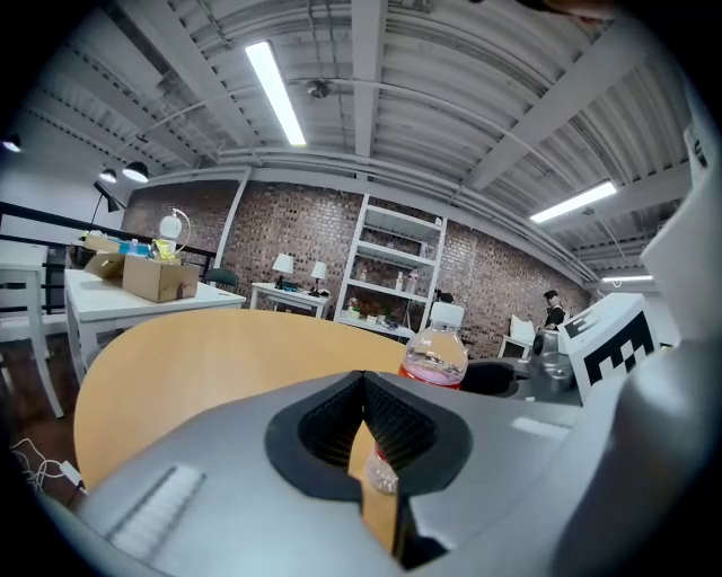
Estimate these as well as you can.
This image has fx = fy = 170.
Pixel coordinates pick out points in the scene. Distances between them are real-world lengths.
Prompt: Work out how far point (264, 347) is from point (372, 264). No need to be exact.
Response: 2.1 metres or so.

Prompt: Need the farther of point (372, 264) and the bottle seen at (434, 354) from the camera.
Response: Looks like point (372, 264).

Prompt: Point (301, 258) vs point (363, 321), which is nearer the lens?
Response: point (363, 321)

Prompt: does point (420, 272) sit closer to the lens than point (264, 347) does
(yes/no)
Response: no

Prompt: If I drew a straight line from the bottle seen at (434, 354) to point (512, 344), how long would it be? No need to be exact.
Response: Roughly 3.6 metres.

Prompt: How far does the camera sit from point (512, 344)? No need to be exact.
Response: 2.4 metres, roughly.

